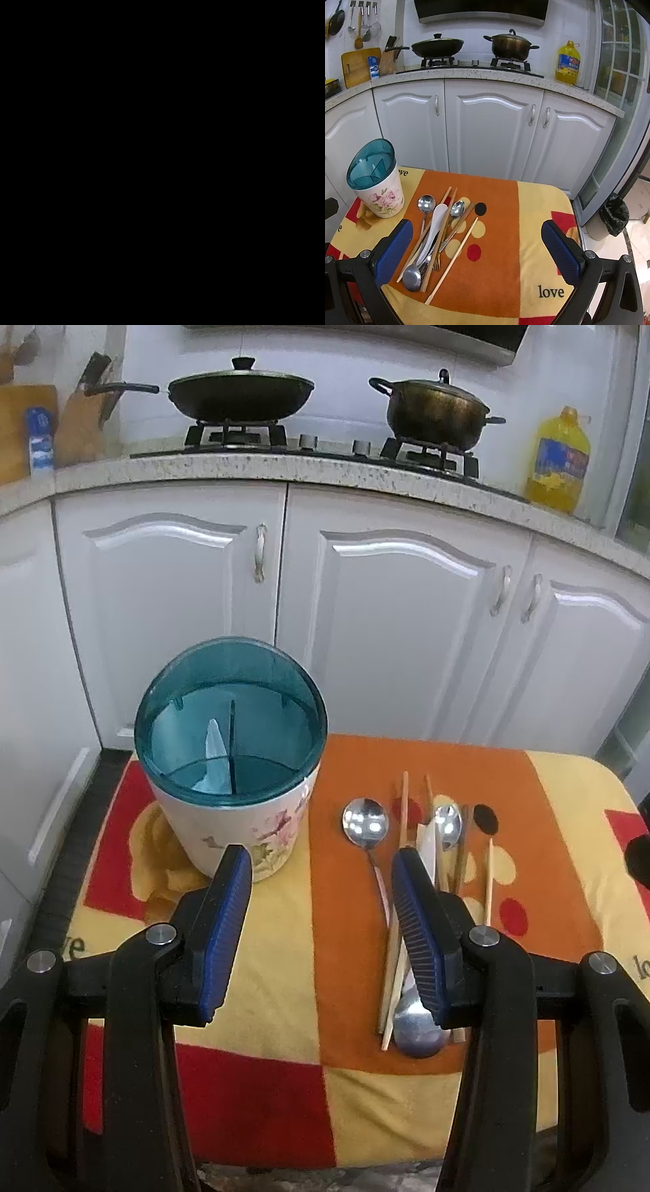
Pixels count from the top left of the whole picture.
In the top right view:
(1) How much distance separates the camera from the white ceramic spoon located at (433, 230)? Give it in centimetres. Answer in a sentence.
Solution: From the viewpoint of this photo, the white ceramic spoon located at (433, 230) is 25.9 centimetres away.
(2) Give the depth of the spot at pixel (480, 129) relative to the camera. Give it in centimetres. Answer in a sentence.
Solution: The z-distance from the camera to the spot at pixel (480, 129) is 75.0 centimetres.
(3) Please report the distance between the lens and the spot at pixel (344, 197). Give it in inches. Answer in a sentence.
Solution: The z-distance from the camera to the spot at pixel (344, 197) is 20.5 inches.
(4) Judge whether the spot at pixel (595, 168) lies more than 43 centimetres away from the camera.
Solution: yes
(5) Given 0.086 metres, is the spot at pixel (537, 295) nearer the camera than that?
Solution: no
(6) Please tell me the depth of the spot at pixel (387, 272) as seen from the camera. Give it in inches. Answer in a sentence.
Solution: The camera is separated from the spot at pixel (387, 272) by 2.2 inches.
